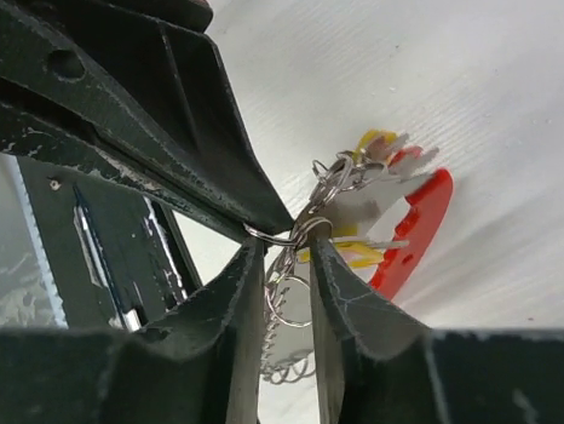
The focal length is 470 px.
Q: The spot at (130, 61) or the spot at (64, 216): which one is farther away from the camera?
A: the spot at (64, 216)
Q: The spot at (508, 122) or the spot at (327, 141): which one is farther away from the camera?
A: the spot at (327, 141)
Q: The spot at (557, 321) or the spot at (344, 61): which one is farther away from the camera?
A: the spot at (344, 61)
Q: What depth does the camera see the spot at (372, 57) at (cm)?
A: 28.0cm
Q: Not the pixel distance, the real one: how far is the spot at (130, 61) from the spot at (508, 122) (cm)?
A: 19.1cm
